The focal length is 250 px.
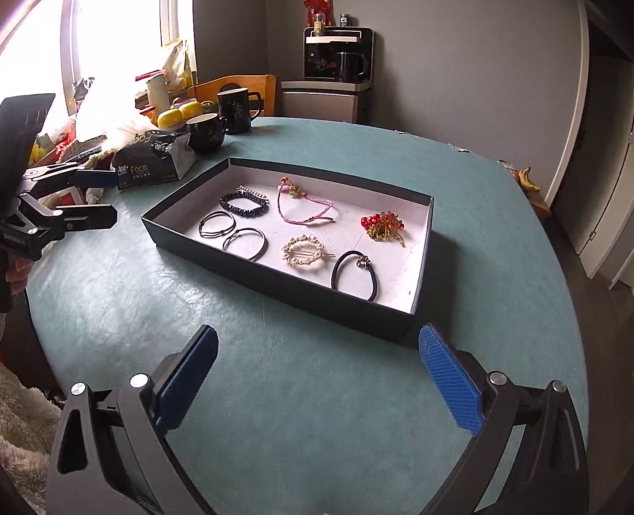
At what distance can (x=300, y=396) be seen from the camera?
152mm

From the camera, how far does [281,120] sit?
0.64 meters

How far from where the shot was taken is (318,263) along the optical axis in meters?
0.24

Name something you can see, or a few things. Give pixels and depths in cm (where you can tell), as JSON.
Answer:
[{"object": "teal table", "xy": [319, 419], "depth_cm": 14.0}, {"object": "red-and-gold brooch", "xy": [383, 228], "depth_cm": 26.5}, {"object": "pink cord bracelet", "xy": [305, 207]}, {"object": "black hair tie", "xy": [355, 275]}, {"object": "box", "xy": [278, 272], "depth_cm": 17.9}, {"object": "tissue pack", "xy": [156, 160], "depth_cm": 34.9}]

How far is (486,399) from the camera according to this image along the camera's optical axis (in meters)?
0.06

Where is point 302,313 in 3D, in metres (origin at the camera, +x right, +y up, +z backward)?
(-0.011, -0.046, -0.202)

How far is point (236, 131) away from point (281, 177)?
348 mm

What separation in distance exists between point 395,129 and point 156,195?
1.38m

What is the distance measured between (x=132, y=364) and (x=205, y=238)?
0.16 metres

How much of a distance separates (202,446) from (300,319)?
126 millimetres

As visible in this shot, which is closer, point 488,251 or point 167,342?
point 167,342

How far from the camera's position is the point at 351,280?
0.22m

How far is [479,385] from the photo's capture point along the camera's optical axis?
6.1cm

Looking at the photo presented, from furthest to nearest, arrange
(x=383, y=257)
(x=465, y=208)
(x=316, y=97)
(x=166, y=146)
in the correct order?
1. (x=316, y=97)
2. (x=166, y=146)
3. (x=465, y=208)
4. (x=383, y=257)

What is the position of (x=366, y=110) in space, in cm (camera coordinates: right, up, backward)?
(28.2, 82.9, -122.2)

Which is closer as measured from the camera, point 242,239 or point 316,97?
point 242,239

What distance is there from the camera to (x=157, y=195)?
356 mm

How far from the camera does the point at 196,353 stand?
0.09 m
